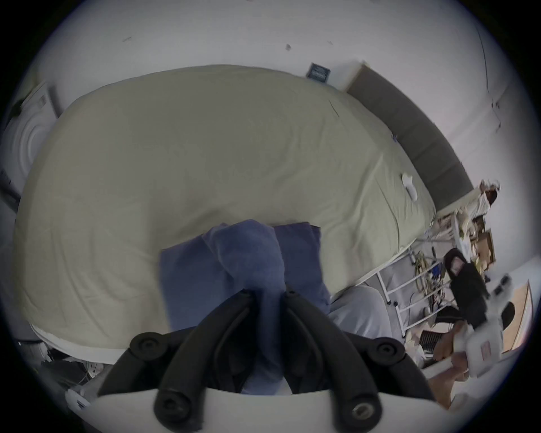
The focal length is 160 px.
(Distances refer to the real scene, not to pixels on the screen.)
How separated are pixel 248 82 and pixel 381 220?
2.119 ft

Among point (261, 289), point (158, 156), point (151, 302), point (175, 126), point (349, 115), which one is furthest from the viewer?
point (349, 115)

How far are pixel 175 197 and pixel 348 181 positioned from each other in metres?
0.39

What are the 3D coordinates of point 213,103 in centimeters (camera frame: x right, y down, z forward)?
(-15.8, -31.3, 35.0)

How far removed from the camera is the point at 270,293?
0.321 feet

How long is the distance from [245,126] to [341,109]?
1.679 feet

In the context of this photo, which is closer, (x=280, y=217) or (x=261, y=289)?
(x=261, y=289)

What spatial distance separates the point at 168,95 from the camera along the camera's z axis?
1.066 feet

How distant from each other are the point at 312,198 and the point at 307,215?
43 millimetres

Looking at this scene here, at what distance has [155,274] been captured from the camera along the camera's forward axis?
18.1 cm

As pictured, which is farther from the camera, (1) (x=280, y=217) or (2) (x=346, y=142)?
(2) (x=346, y=142)

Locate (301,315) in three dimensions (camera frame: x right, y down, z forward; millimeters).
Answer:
(16, 50, 71)

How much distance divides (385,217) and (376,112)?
2.730 ft

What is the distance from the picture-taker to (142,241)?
191 millimetres

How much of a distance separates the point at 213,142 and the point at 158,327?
34.7cm

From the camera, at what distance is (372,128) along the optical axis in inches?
23.27

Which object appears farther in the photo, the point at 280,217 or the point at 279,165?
the point at 279,165

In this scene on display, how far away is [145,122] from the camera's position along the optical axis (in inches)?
10.58

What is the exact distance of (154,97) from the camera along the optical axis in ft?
1.01

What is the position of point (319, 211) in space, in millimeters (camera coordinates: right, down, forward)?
(98, -12, 308)

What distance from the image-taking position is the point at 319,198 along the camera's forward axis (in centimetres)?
32.0

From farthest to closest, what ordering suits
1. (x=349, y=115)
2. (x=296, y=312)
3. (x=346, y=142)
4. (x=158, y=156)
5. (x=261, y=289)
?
(x=349, y=115), (x=346, y=142), (x=158, y=156), (x=261, y=289), (x=296, y=312)

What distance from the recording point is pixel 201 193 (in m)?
0.25
